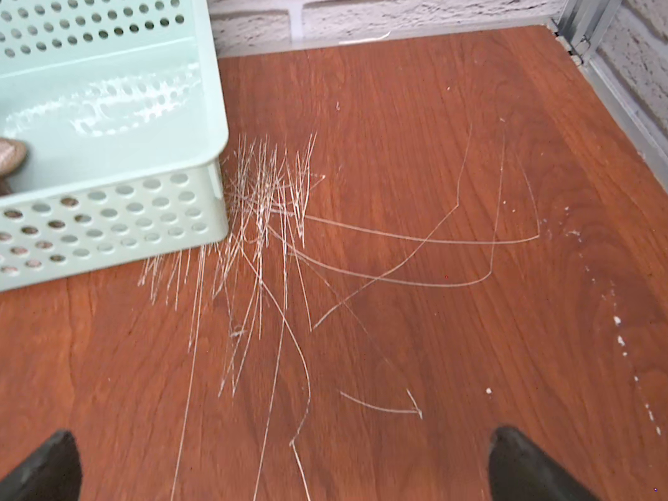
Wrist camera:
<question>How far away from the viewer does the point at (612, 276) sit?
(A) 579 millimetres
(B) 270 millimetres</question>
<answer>B</answer>
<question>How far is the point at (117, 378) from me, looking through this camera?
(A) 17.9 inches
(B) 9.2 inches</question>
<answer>B</answer>
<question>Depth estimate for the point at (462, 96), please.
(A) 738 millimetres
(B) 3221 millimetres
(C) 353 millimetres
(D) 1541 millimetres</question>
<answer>C</answer>
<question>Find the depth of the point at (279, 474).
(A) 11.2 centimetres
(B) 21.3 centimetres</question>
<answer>B</answer>
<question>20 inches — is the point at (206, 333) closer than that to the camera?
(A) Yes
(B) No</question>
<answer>A</answer>
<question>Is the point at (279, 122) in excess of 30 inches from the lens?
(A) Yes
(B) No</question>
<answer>B</answer>
